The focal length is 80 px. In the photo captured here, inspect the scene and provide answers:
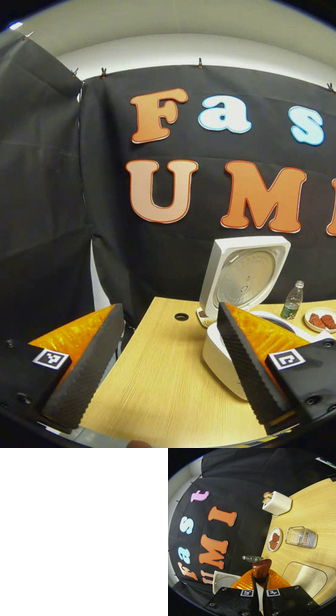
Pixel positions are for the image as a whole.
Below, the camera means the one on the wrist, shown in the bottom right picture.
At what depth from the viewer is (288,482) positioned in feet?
1.919

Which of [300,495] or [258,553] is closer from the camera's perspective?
[300,495]

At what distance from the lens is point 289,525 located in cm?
45.8

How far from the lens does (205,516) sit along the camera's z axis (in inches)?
27.51

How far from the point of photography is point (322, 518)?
0.211 meters

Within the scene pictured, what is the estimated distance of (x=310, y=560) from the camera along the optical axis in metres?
0.222

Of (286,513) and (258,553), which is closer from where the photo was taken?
(286,513)

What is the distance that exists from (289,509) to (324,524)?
297 mm

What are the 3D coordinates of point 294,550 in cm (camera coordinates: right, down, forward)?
(22.3, 10.7, 34.7)

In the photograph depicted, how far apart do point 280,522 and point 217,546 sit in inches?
25.70

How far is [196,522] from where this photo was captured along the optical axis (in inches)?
26.61

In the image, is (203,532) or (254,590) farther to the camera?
(203,532)

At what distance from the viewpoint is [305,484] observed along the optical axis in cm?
49.7

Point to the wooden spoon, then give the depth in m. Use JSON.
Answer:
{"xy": [261, 568], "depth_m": 0.092}

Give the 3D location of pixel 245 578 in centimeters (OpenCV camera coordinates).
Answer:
(-1.1, 7.6, 9.3)

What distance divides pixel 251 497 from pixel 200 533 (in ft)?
2.302

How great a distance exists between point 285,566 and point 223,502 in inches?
33.73

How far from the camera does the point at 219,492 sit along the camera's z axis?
721 mm
